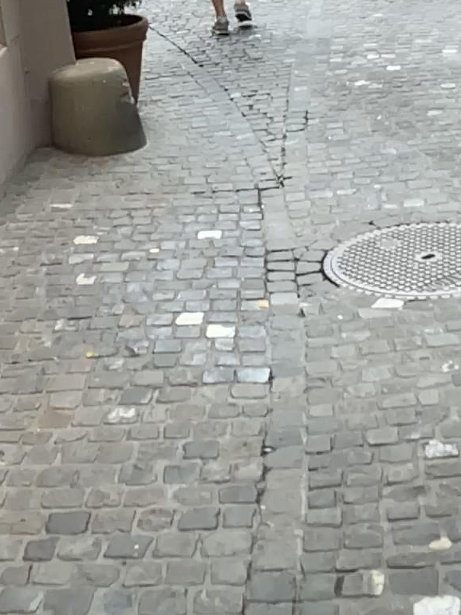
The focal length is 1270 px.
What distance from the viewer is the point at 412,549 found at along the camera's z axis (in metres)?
2.84

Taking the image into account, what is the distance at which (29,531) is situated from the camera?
3026 mm

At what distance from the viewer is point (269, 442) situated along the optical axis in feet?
10.9

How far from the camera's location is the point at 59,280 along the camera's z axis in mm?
4442

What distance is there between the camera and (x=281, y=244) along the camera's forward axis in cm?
466
